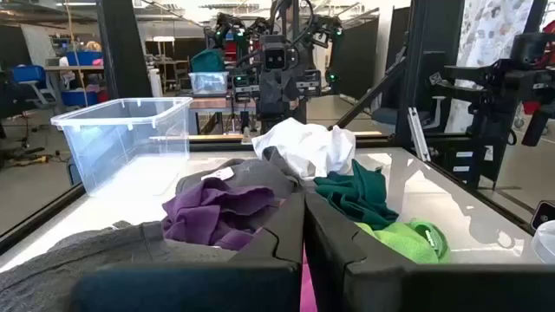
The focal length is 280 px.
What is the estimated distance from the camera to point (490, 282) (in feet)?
0.116

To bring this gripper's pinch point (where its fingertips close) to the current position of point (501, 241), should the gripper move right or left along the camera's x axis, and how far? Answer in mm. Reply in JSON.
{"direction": "right", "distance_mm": 295}

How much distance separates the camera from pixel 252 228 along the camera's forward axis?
353 millimetres

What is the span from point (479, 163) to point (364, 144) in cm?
33.8

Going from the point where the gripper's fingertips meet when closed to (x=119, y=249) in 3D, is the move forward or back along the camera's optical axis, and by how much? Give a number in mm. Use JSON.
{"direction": "forward", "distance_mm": 100}

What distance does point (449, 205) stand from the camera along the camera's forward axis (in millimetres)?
477

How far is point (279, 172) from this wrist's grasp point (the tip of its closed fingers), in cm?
34.9

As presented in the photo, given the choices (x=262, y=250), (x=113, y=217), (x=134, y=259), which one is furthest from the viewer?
(x=113, y=217)

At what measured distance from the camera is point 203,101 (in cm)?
180.5

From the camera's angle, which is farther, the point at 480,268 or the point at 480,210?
the point at 480,210

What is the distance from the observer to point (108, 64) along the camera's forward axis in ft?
9.514

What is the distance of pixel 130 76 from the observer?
3.136m

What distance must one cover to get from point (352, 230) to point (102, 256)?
0.649 ft

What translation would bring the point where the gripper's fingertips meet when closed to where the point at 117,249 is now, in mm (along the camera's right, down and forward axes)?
(-131, 49, 99)

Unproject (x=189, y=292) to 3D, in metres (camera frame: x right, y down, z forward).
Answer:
(-0.011, 0.017, 0.035)

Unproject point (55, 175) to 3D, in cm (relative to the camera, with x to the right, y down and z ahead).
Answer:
(-216.3, 16.5, 267.7)

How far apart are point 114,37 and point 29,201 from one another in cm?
177.4

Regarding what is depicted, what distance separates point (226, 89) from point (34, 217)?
68.37 inches

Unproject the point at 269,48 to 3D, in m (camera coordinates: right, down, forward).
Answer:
(-0.021, -0.223, 0.567)

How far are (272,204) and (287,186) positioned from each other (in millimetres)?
77

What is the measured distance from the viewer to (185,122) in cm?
66.2

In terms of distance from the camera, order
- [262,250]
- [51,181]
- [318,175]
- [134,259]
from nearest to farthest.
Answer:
[262,250] < [134,259] < [318,175] < [51,181]

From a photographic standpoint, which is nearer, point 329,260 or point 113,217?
point 329,260

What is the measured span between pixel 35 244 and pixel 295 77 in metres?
0.509

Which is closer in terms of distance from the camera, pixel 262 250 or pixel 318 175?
pixel 262 250

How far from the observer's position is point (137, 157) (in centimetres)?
50.5

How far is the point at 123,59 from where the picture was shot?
3.022 metres
